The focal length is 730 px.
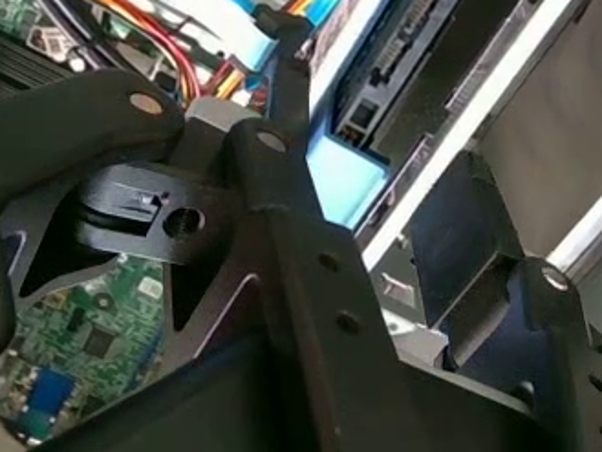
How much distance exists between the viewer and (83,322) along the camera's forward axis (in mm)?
421

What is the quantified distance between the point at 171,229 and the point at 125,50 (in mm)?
220

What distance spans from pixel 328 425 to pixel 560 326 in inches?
2.18

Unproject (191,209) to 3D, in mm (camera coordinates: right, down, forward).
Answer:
(-17, -3, 113)

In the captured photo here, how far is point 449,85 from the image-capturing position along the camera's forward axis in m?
0.19

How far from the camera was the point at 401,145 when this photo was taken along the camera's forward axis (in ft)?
0.65

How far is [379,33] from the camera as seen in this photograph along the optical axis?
187mm

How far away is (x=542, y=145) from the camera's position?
28.6 centimetres

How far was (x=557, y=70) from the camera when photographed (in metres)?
0.30

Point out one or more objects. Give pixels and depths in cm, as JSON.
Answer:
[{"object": "disk", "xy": [423, 55], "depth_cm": 18.4}]

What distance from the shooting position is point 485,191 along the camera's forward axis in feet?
0.48

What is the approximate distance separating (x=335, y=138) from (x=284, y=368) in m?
0.12

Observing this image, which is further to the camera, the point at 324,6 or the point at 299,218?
the point at 324,6

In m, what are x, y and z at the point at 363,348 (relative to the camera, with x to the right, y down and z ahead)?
(0.007, 0.013, 0.080)

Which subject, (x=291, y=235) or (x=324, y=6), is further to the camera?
(x=324, y=6)

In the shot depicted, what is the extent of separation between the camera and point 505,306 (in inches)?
4.97
